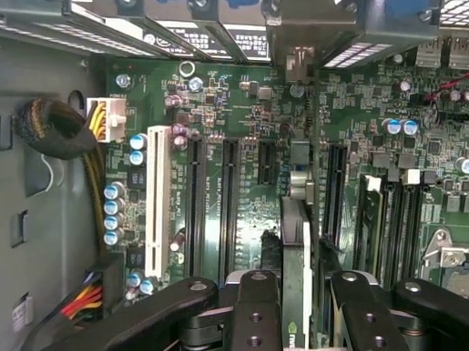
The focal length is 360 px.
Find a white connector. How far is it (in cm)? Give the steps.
Pixel: (114, 115)
Edges: (106, 97), (106, 142)
Size in the image = 142 - 97 = 45 px
Physical size ≈ 2.3 cm
Depth = focal length × physical size / size in the image = 360 × 2.3 / 45 = 18.4 cm
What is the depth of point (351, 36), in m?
0.11
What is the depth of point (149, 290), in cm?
21.2
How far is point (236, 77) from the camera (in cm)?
20.7
